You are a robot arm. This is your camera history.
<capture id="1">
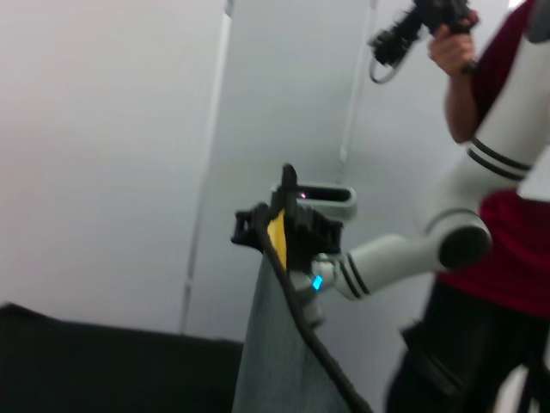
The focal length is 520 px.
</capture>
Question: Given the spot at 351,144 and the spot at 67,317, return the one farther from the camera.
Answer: spot at 351,144

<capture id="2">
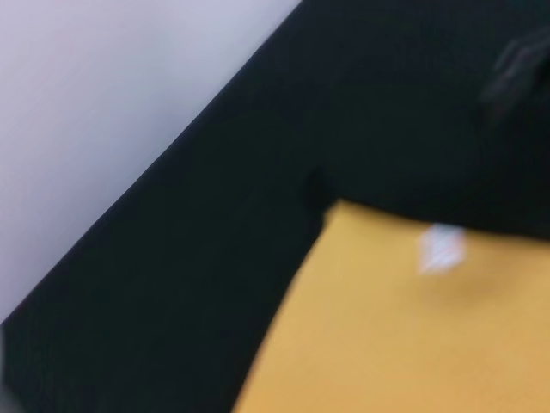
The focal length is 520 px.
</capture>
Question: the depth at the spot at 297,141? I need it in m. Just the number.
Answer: 0.48

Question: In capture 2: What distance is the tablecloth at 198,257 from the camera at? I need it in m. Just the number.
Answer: 0.40

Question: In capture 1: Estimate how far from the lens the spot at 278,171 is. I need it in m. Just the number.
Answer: 1.48

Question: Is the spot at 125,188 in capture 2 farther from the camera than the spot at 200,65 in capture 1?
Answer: No.

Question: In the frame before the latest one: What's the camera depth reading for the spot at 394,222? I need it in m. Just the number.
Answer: 1.51

